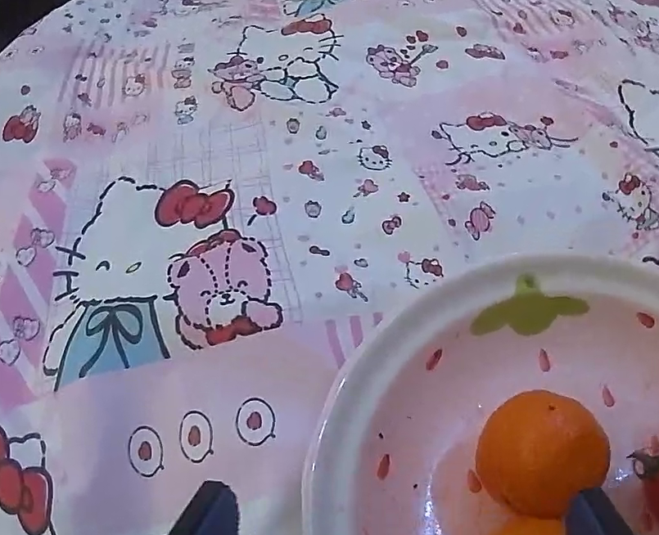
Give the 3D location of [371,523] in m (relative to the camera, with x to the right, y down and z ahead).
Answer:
(0.012, 0.083, 0.149)

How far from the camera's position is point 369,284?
0.204 m

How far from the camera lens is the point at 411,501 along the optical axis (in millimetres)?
158

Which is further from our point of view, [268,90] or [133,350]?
[268,90]

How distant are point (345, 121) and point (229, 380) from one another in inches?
6.82

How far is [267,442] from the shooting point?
0.550 feet

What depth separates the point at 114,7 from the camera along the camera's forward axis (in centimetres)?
41.3

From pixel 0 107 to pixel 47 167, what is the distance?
8.1cm

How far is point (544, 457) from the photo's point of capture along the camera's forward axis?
0.131m

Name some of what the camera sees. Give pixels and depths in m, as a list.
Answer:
- white plate (332, 478): 0.150 m

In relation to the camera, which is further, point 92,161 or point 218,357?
point 92,161

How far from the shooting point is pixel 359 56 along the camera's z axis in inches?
13.40

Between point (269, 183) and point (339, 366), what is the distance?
0.370 ft

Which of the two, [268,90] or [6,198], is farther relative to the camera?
[268,90]

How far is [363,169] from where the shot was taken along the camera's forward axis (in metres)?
0.256

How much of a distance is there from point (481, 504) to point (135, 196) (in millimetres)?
228

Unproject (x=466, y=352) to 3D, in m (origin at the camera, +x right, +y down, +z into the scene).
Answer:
(0.052, 0.032, 0.185)

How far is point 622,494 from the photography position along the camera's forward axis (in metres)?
0.149
